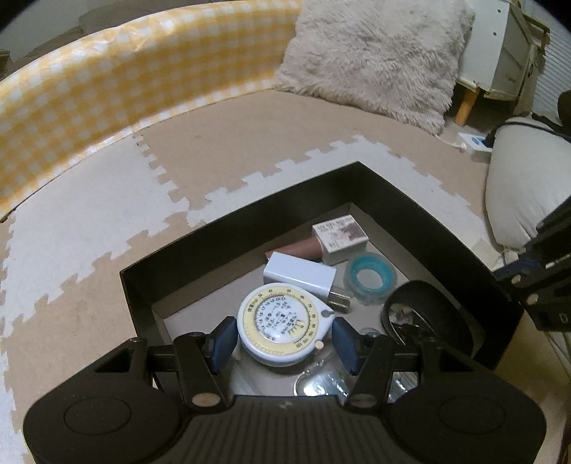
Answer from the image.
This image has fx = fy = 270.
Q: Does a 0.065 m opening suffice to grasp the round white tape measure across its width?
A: Yes.
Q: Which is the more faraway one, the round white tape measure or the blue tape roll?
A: The blue tape roll.
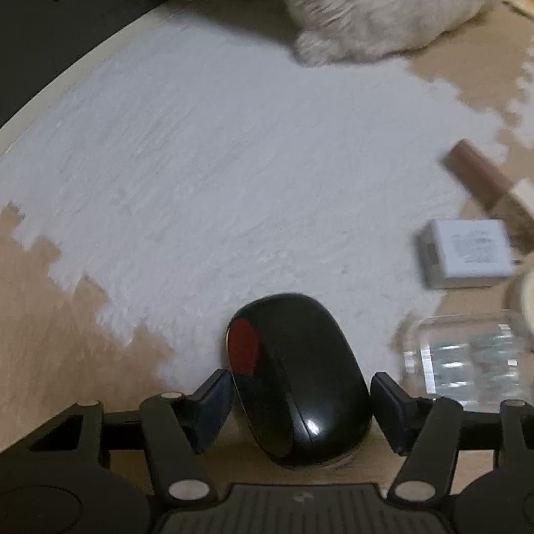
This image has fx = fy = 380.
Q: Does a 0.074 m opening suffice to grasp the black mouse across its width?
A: Yes.
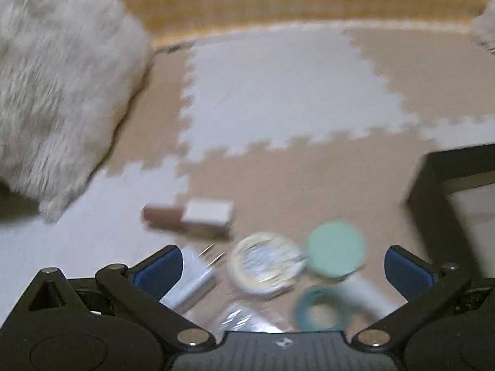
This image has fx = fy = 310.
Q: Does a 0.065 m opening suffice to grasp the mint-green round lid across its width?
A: Yes.
